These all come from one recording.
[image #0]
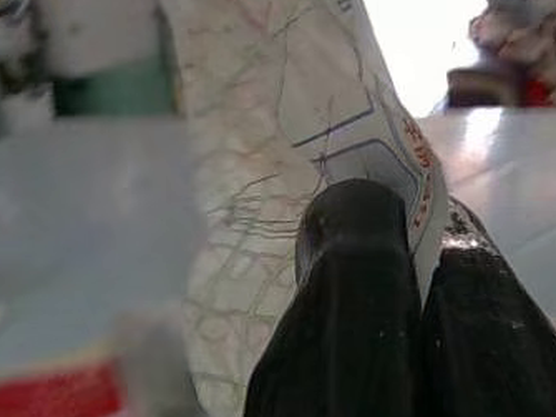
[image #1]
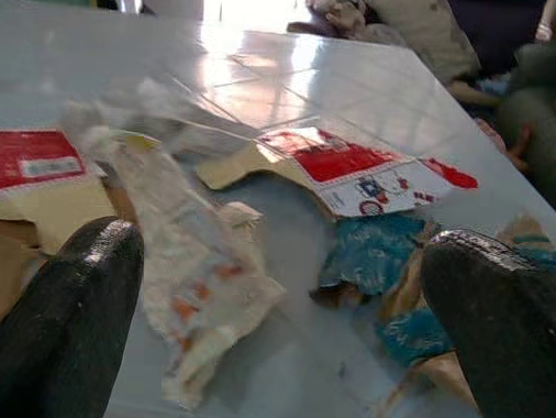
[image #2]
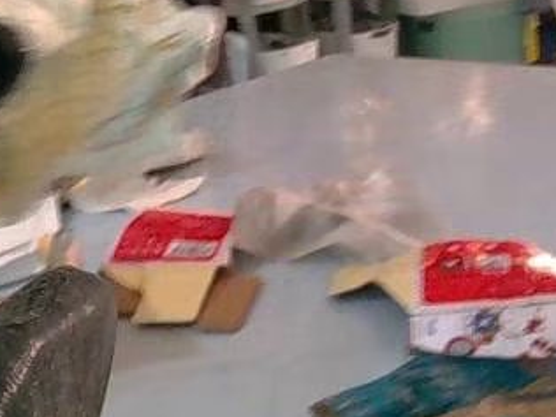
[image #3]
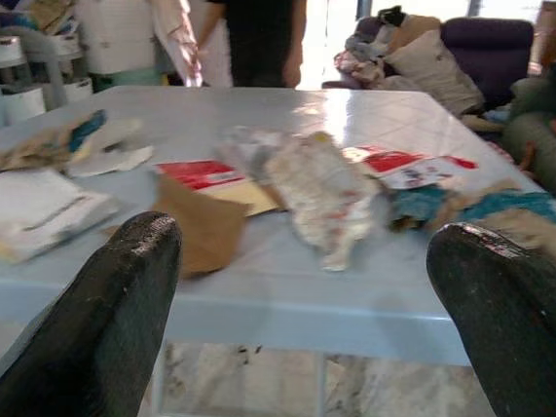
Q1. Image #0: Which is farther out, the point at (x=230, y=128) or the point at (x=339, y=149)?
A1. the point at (x=230, y=128)

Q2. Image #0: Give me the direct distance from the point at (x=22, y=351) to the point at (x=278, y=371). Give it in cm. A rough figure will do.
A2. 40 cm

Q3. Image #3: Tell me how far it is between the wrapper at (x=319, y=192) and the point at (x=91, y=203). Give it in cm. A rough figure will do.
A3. 22 cm

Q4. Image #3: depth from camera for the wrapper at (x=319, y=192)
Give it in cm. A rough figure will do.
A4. 34 cm

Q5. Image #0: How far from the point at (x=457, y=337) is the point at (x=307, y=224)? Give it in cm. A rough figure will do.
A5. 3 cm

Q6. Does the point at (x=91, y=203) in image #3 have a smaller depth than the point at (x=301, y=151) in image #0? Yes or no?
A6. no

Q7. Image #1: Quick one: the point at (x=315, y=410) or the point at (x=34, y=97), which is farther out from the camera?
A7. the point at (x=34, y=97)

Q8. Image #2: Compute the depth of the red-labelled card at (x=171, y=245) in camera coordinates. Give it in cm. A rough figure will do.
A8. 51 cm

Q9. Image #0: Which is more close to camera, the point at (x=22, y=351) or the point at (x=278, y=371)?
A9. the point at (x=278, y=371)

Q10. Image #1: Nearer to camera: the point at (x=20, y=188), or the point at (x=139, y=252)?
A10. the point at (x=139, y=252)

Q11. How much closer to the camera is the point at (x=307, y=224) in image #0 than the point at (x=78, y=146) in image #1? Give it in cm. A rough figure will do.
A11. 23 cm

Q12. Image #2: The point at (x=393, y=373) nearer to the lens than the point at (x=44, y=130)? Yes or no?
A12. no

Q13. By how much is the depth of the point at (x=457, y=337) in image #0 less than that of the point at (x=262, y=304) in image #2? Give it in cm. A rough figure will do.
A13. 39 cm

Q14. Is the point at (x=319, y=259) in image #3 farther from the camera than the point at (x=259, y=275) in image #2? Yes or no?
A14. no

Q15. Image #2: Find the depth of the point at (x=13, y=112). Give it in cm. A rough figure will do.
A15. 25 cm

